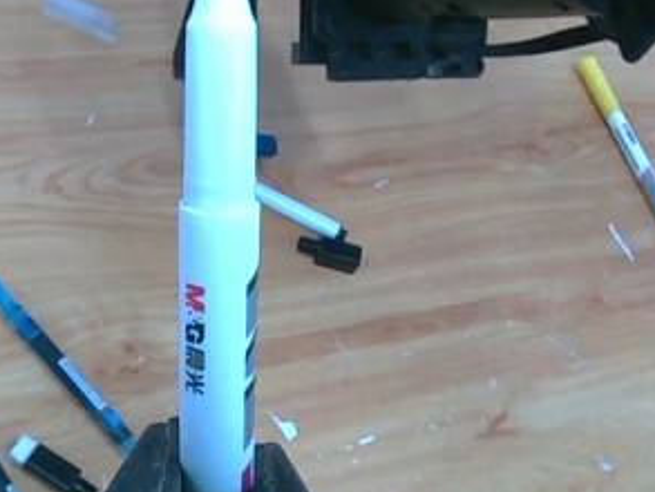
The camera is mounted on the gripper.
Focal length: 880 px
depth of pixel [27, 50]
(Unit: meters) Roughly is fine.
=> 0.47 meters
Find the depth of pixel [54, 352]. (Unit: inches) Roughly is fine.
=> 15 inches
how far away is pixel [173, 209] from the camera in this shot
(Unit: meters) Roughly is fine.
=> 0.45 meters
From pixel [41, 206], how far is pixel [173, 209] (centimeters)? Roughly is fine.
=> 7 centimeters
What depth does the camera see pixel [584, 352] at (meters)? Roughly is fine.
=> 0.50 meters
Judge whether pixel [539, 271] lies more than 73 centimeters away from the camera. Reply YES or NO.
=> NO
